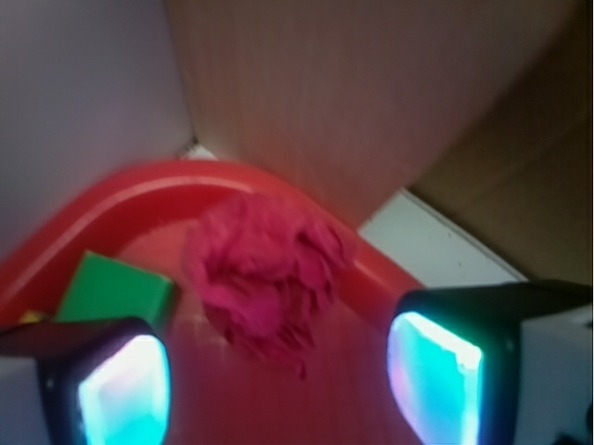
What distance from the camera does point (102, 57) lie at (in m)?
0.076

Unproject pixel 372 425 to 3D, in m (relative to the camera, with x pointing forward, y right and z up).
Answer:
(0.097, 0.030, -0.065)

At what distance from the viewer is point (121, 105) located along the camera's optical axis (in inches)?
3.51

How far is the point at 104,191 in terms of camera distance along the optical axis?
0.098m

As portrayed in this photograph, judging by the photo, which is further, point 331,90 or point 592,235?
point 592,235

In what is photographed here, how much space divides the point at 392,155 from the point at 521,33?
1.34 inches

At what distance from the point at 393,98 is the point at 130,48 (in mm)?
71

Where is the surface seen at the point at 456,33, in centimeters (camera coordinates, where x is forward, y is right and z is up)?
(4.4, 2.7, 3.0)

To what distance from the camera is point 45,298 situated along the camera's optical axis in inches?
3.57

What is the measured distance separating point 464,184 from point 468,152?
0.015 metres

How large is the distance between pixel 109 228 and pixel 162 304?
33 millimetres

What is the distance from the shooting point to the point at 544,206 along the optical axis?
100mm

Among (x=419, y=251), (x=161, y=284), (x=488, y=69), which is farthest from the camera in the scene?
(x=419, y=251)

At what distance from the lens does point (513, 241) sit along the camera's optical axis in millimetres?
119

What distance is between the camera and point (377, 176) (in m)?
0.077

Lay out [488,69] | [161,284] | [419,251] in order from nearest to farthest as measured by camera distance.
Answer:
[488,69] < [161,284] < [419,251]

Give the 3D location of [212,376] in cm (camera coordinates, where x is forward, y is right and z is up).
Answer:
(9.7, -2.2, -4.8)

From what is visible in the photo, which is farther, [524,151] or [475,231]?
[475,231]

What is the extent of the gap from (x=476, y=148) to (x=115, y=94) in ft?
0.385

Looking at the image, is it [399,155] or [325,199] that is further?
[325,199]

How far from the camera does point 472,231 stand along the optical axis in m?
0.129

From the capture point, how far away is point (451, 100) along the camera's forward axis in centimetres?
5.2

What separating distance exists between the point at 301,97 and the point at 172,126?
5.9cm
